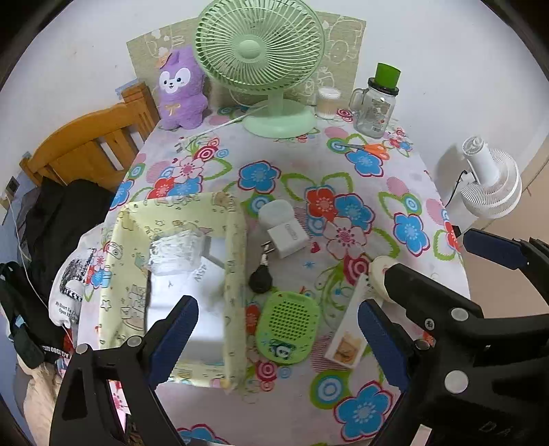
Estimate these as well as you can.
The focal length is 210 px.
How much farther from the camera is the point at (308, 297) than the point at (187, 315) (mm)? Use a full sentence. How much farther the point at (308, 297) is than the point at (187, 315) from the camera: 164 mm.
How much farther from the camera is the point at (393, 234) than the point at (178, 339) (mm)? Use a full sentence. How much farther the point at (393, 234) is than the point at (178, 339) from the camera: 227 mm.
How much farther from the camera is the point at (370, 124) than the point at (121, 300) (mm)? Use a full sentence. How much farther the point at (370, 124) is than the point at (121, 300) from the camera: 205 mm.
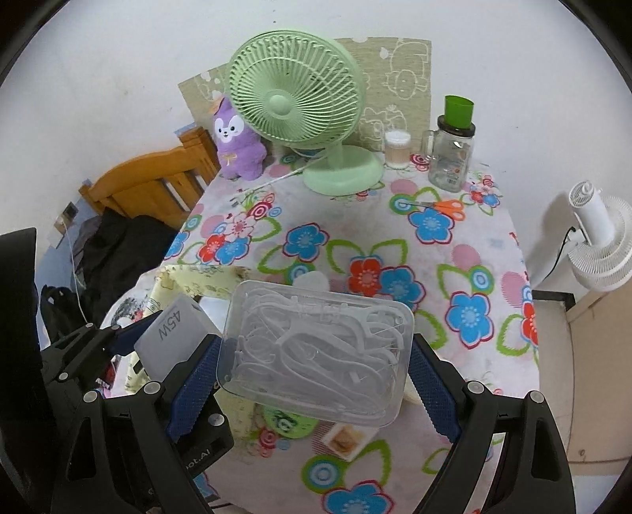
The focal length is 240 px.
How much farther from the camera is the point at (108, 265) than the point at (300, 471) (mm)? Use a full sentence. How much farther the point at (108, 265) is than the point at (300, 471) from the camera: 506 mm.
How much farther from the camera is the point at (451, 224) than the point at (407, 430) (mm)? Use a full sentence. How much farther the point at (451, 224) is than the point at (407, 430) from the camera: 143 mm.
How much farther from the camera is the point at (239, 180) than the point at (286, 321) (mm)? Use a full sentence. How much farther the point at (239, 180) is than the point at (286, 321) from the camera: 456 mm.
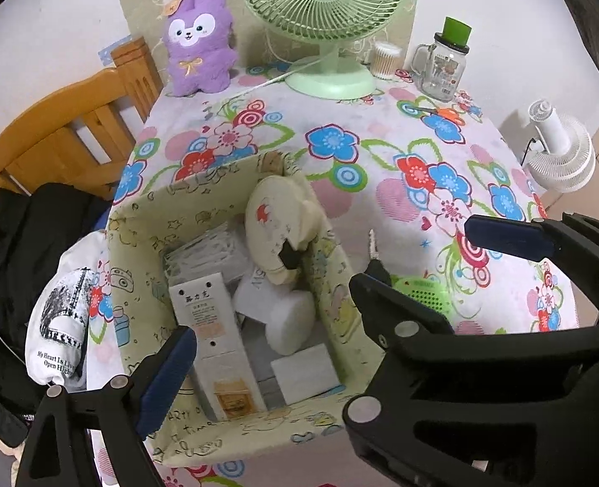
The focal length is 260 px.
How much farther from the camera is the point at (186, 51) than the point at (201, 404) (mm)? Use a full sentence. How much farther the point at (186, 51) is than the point at (201, 404) from the camera: 151 mm.
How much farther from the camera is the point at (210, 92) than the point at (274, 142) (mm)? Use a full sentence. How much farther the point at (210, 92) is than the point at (274, 142) from the camera: 70 mm.
